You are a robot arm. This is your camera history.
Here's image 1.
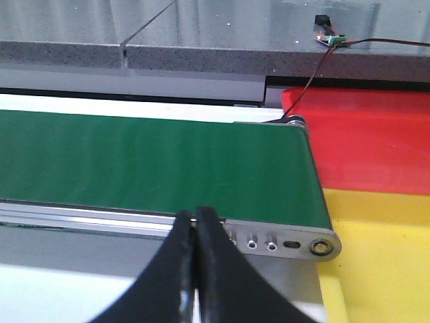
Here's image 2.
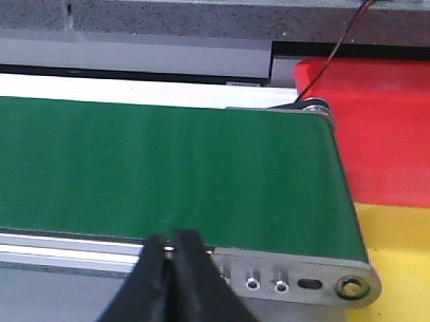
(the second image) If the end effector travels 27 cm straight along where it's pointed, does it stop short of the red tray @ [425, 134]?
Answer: Yep.
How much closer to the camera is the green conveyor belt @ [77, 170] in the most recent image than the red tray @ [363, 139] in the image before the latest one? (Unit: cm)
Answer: 16.5 cm.
